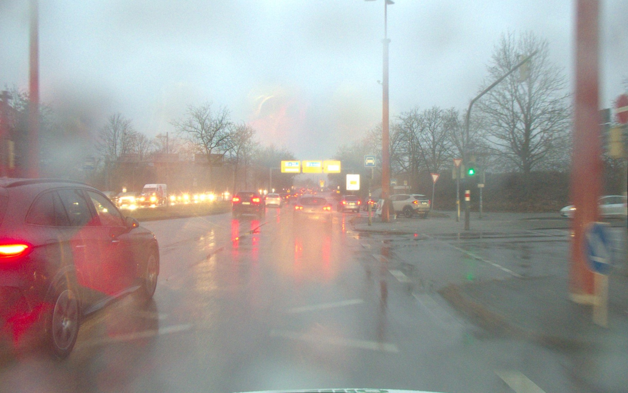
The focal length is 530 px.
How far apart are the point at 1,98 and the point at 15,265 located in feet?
71.4

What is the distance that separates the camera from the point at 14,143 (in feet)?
73.8

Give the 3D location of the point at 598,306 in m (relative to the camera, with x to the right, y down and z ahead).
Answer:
(3.35, 1.29, 6.34)

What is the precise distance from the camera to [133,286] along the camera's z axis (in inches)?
264

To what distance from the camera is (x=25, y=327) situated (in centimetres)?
415

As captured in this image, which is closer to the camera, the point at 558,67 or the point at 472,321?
the point at 472,321

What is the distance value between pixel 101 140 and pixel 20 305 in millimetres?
23381

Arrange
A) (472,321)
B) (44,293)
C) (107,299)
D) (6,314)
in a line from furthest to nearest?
(472,321) → (107,299) → (44,293) → (6,314)

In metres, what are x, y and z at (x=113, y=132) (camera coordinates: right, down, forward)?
(-10.07, -2.84, 25.83)

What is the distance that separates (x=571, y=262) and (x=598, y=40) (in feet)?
11.1

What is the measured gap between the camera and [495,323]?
651 cm

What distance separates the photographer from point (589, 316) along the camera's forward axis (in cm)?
634

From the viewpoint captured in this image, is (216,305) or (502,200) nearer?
(216,305)

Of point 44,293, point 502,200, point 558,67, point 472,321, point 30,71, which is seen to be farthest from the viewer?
point 502,200

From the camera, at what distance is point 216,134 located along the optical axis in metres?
56.7

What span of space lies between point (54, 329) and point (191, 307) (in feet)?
9.05

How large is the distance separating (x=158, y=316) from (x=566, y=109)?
6397 millimetres

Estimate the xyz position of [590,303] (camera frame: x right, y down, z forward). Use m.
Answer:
(3.21, 1.24, 6.26)

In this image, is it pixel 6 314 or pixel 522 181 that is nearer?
pixel 6 314

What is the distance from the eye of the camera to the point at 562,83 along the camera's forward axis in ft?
25.7

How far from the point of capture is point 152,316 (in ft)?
21.6

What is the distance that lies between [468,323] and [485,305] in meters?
0.36

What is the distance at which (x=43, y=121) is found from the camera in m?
24.0
